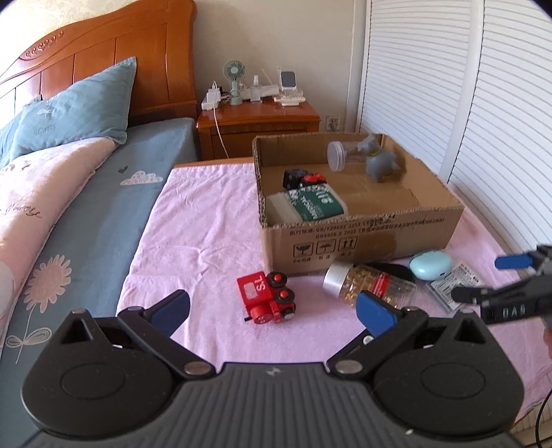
Who's closer to the camera, the surface at (290, 203) or the surface at (402, 172)?
surface at (290, 203)
Who's closer to the camera, the surface at (292, 81) or the surface at (417, 334)?
surface at (417, 334)
Who's closer to the camera, the surface at (291, 294) or the surface at (317, 127)?
surface at (291, 294)
what is distance between the surface at (417, 334) and the surface at (290, 203)
Report lengths in centimeters. Just the number.
22.6
Need depth of the surface at (213, 347) from the camera. Report lengths in centimeters. Just the number.
22.3
